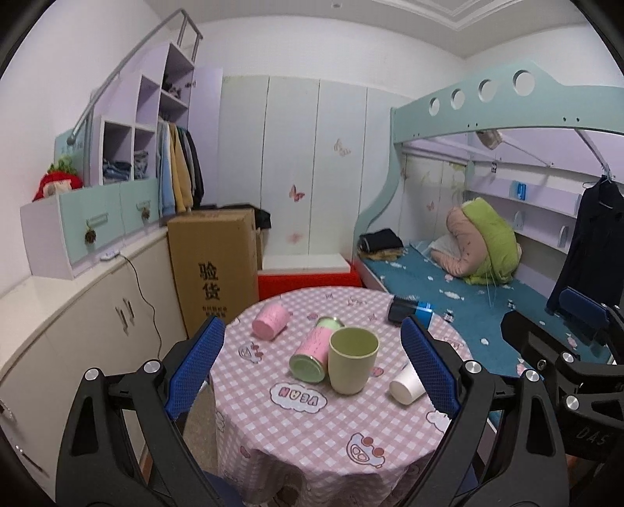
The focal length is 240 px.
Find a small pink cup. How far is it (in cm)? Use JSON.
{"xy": [273, 317], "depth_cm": 49.9}
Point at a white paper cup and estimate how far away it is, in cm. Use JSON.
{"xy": [406, 388], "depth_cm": 31.2}
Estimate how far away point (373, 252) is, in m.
1.790
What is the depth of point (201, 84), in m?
1.374
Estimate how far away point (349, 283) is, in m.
1.702
